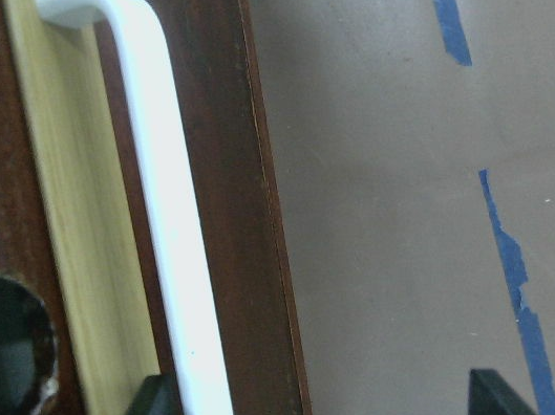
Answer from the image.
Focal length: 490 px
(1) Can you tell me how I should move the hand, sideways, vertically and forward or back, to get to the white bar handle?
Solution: Move 6.3 cm left, 11.5 cm up and 2.4 cm back.
